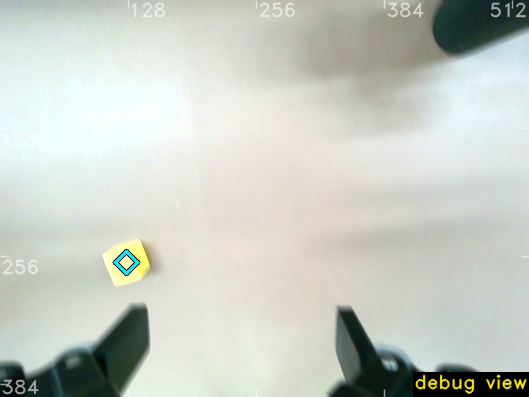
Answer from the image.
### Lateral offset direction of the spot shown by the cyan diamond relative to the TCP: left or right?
left

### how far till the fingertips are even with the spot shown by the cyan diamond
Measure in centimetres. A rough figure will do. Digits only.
36

